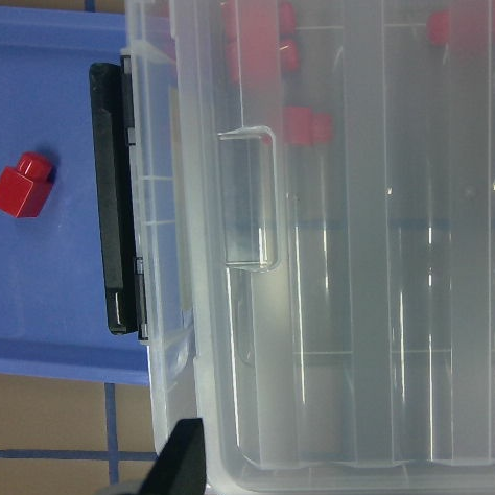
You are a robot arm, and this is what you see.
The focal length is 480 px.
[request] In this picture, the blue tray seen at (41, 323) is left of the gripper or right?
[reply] left
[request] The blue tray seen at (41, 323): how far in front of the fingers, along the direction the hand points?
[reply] approx. 314 mm
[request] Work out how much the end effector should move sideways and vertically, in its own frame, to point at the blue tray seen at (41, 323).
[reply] 283 mm left, 49 mm down
